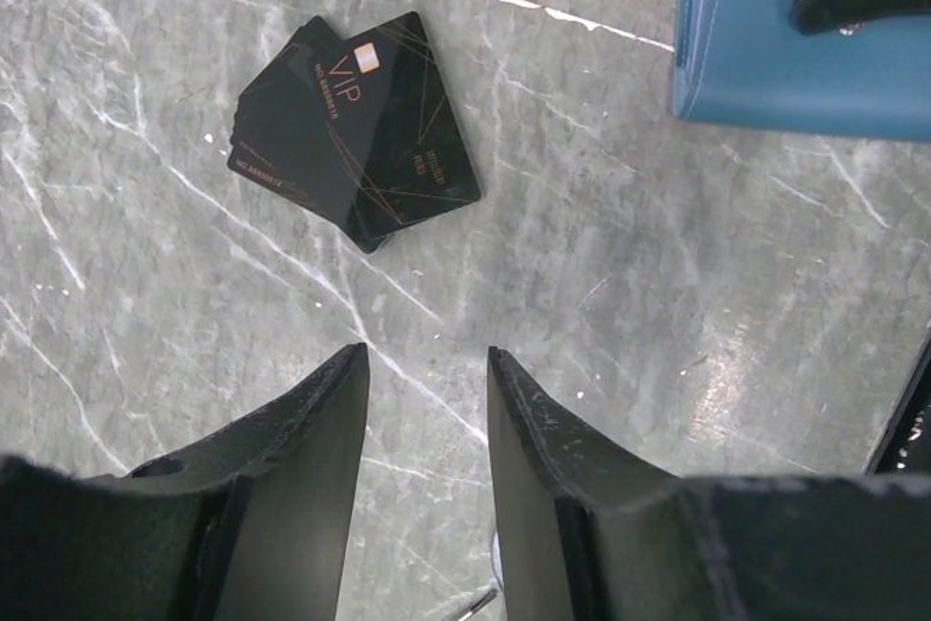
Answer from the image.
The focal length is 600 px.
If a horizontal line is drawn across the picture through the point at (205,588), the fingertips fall above it.
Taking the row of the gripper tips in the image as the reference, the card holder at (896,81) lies above it.
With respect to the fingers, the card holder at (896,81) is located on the right.
